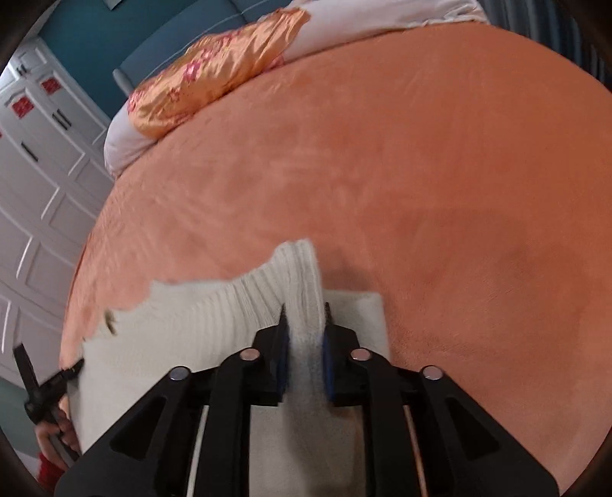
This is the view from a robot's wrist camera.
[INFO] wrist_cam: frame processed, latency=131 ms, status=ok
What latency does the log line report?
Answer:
131 ms
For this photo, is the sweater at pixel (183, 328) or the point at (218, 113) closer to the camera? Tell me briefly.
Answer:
The sweater at pixel (183, 328) is nearer the lens.
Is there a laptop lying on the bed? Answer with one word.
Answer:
No
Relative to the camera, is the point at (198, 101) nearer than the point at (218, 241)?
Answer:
No
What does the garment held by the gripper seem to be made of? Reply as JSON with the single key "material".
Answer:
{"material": "knitted fabric"}
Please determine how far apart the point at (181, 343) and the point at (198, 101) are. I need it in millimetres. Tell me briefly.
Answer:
Best guess: 792 mm.
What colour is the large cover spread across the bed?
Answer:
The bed cover is orange.
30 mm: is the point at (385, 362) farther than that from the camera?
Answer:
Yes
